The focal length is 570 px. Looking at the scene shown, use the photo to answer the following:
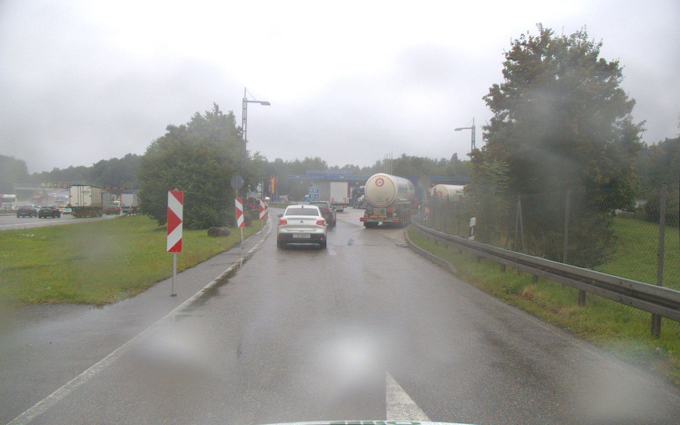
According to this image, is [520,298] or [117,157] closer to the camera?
[117,157]

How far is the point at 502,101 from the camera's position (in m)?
26.4

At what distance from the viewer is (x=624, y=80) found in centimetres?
2519

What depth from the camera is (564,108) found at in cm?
2629

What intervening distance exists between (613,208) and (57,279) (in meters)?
24.3

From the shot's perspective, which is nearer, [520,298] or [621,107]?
[520,298]

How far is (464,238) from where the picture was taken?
1685cm

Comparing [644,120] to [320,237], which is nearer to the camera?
[320,237]

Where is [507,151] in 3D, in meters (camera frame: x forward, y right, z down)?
(24.01, 6.79, -2.31)

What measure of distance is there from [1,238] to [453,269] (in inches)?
738

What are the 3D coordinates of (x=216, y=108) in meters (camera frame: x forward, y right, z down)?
(59.68, -13.45, -10.01)

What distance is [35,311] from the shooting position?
816 cm

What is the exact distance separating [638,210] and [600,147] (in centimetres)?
341

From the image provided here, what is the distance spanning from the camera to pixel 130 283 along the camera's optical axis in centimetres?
1063

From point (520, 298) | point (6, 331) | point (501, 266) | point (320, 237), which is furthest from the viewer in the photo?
point (320, 237)

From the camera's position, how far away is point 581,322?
7.95m

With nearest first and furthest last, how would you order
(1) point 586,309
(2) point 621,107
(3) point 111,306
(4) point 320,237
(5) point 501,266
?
(1) point 586,309 < (3) point 111,306 < (5) point 501,266 < (4) point 320,237 < (2) point 621,107

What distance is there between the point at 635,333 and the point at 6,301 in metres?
8.55

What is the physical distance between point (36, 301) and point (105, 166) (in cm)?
222

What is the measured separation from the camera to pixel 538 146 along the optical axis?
2391cm

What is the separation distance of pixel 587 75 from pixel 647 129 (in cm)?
384

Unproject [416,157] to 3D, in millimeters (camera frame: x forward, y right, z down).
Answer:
(35006, 4349, -3028)

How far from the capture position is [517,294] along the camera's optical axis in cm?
1053
